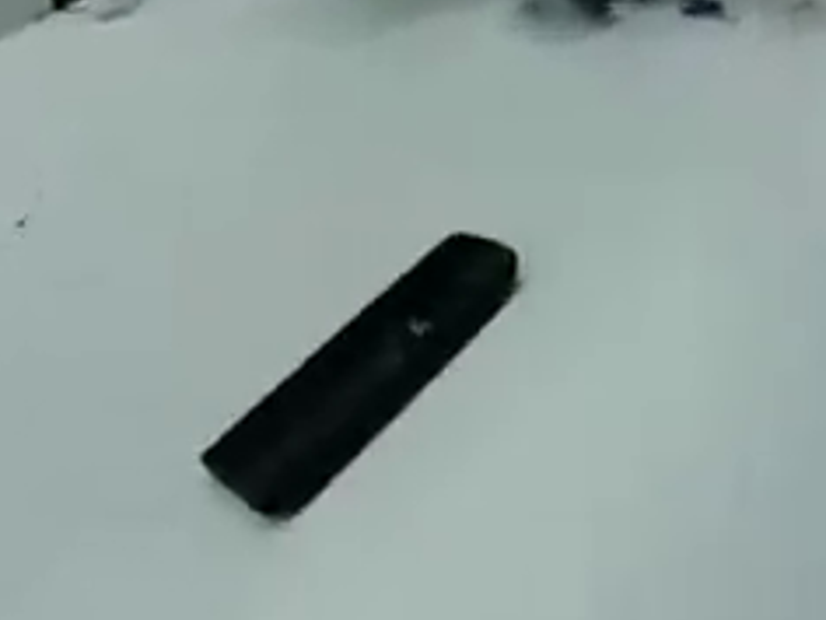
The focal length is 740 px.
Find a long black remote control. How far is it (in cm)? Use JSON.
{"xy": [299, 436], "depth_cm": 26.0}
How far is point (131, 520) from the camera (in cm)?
26.0
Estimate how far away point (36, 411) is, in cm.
31.3
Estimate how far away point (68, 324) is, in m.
0.36
